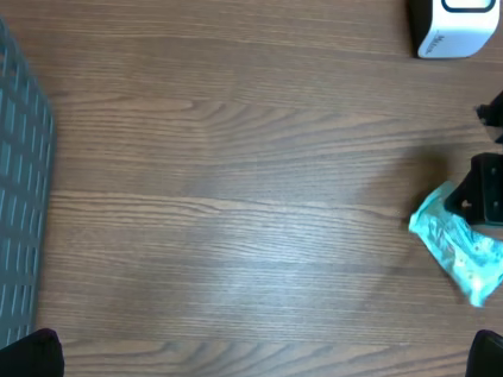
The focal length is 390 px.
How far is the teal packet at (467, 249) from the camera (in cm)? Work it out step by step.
Real size ≈ 12.4 cm
Edges: (423, 203), (500, 284)
Apparent size = √((500 - 423)² + (284 - 203)²) = 112 px
Distance from the camera = focal length × real size / apparent size = 390 × 12.4 / 112 = 43.2 cm
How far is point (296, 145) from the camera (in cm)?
47.7
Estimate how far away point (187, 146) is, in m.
0.462
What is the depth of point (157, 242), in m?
0.435
